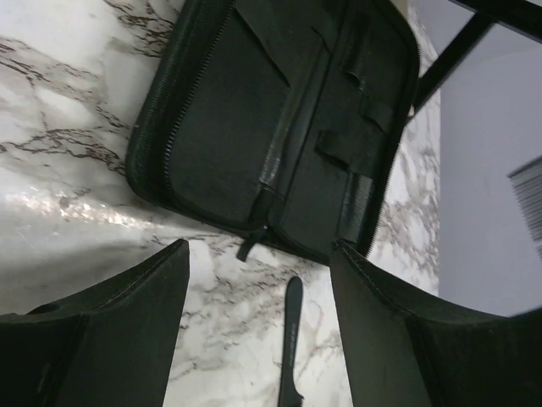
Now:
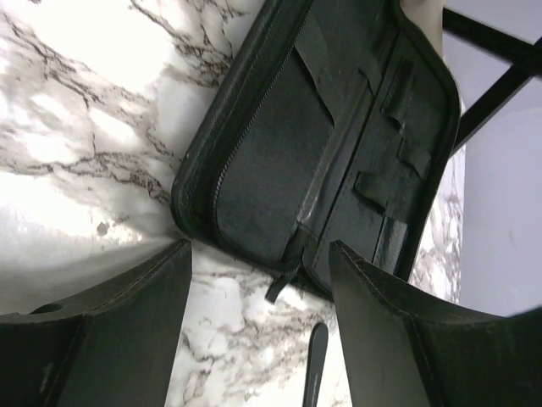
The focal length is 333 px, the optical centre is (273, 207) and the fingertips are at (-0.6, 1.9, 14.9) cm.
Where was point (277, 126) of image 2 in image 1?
[228, 91]
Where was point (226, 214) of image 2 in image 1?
[184, 179]
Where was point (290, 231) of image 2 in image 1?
[254, 192]
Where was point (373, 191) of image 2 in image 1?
[336, 148]
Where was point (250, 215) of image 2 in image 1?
[209, 180]
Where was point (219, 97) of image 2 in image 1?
[162, 65]
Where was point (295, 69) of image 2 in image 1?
[239, 31]
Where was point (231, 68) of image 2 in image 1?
[172, 36]
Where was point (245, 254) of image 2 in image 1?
[209, 217]
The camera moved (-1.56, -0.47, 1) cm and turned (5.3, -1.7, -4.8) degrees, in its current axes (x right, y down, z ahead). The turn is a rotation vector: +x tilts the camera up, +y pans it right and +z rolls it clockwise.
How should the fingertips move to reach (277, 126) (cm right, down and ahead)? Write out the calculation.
Match in image 1: (228, 91)
Lens distortion: small
Corrected for the turn = (228, 91) rotated by (-5.3, 1.7, 4.8) degrees = (247, 122)
Shift in x = 247 − 277 = -30 px
Pixels from centre = 247 − 273 = -26 px
Depth = (focal length × move right − pixels from centre × move ahead) ÷ shift = (333 × (-1.56) − (-26) × 1) ÷ (-30) = (-519.48 − (-26)) ÷ (-30) = -493.48 ÷ (-30) = 16.4 cm
Right of the camera = (x − centre x) × depth ÷ focal length = (277 − 273) × 16.4 ÷ 333 = 0.2 cm
Down from the camera = (y − centre y) × depth ÷ focal length = (126 − 207) × 16.4 ÷ 333 = -4.0 cm
From the fingertips = (right, down, depth) − fingertips = (0.2, -4.0, 16.4) − (-0.6, 1.9, 14.9) = (0.8, -5.9, 1.5) cm
If I closed now, would that point be between the fingertips? no
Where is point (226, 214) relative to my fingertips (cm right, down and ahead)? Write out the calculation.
Match in image 1: (184, 179)
Lens distortion: small
Corrected for the turn = (184, 179) rotated by (-5.3, 1.7, 4.8) degrees = (196, 203)
Shift in x = 196 − 226 = -30 px
Pixels from centre = 196 − 273 = -77 px
Depth = (focal length × move right − pixels from centre × move ahead) ÷ shift = (333 × (-1.56) − (-77) × 1) ÷ (-30) = (-519.48 − (-77)) ÷ (-30) = -442.48 ÷ (-30) = 14.7 cm
Right of the camera = (x − centre x) × depth ÷ focal length = (226 − 273) × 14.7 ÷ 333 = -2.1 cm
Down from the camera = (y − centre y) × depth ÷ focal length = (214 − 207) × 14.7 ÷ 333 = 0.3 cm
From the fingertips = (right, down, depth) − fingertips = (-2.1, 0.3, 14.7) − (-0.6, 1.9, 14.9) = (-1.5, -1.6, -0.2) cm
If I closed now, would that point be between the fingertips? maybe
